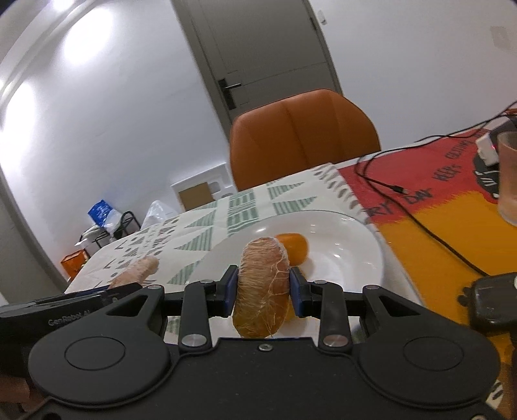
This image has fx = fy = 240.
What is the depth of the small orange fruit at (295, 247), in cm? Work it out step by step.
Physical span ≈ 3.6 cm
Edges: (288, 233), (303, 262)
Apparent span = sqrt((303 - 288)^2 + (262 - 233)^2) = 33 px
Depth = focal length * physical span / apparent span = 240 * 3.6 / 33 = 26.2 cm
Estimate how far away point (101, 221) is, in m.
1.653
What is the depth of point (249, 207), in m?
0.452
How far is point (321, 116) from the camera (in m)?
0.727
